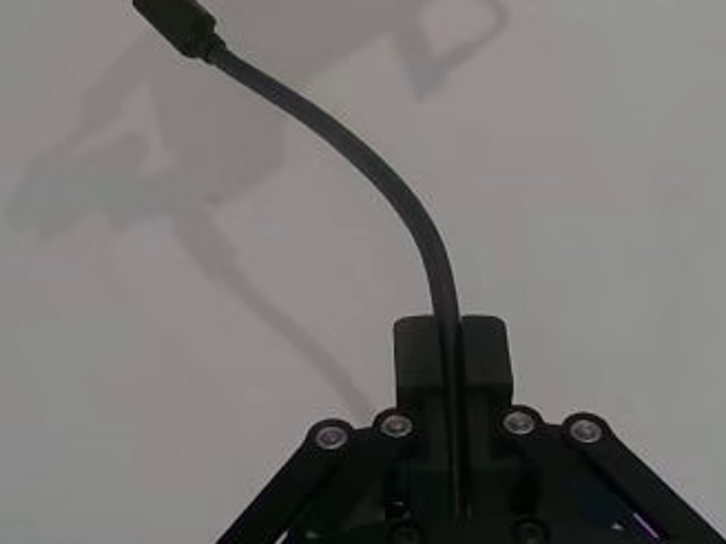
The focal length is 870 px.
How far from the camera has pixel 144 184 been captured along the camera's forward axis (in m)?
0.37

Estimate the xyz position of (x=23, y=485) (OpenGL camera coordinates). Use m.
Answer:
(-0.122, -0.077, -0.322)

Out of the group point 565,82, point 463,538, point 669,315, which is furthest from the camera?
point 565,82

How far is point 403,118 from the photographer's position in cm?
34.7

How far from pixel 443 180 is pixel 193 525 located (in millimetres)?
150

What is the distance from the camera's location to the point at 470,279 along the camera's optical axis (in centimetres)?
30.5

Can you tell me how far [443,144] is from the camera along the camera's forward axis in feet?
1.10

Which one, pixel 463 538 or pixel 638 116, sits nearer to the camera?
pixel 463 538

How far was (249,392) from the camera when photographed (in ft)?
1.02

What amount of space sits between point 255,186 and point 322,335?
76 millimetres

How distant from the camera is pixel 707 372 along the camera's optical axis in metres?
0.27

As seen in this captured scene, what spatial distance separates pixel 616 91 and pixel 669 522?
22.6 cm

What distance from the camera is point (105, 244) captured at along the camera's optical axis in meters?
0.36

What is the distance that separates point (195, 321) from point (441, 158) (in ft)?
0.37

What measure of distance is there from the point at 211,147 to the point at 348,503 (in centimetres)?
25.3

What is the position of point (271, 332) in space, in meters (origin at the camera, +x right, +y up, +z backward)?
(-0.033, -0.022, -0.320)

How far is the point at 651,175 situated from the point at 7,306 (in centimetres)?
25.8

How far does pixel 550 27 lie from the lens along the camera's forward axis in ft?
1.14

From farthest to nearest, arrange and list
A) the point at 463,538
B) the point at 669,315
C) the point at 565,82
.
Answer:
the point at 565,82
the point at 669,315
the point at 463,538

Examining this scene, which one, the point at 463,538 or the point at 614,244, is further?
the point at 614,244

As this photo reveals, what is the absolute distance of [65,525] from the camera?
309 mm

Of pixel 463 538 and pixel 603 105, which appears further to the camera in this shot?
pixel 603 105

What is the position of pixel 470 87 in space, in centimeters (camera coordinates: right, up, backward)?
(4.3, 7.4, -34.4)
